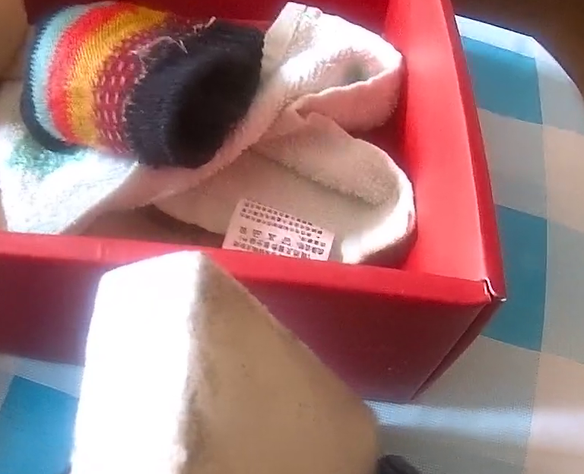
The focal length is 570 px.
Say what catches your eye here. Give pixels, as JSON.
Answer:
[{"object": "pale sponge block", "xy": [214, 437]}]

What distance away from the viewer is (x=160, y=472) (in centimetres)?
6.2

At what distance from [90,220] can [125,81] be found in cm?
4.4

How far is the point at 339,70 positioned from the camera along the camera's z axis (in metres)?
0.198

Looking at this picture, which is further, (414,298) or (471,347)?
(471,347)

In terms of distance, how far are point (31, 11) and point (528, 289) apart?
25.5 cm

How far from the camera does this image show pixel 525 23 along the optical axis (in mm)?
792

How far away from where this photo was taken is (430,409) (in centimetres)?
16.5

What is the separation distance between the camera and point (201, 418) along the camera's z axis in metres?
0.067

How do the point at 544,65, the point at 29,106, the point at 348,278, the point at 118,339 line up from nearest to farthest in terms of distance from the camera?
the point at 118,339
the point at 348,278
the point at 29,106
the point at 544,65

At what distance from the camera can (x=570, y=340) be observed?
0.598ft

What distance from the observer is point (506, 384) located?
6.76 inches

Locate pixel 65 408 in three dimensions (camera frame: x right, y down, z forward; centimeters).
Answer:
(-6.9, 5.1, 15.8)

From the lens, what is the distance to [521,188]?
0.217m

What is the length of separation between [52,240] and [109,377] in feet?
0.169

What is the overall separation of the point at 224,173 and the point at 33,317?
8.3cm

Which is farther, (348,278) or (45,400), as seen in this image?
(45,400)

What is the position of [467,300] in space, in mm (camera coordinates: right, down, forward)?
(35, 12, 110)
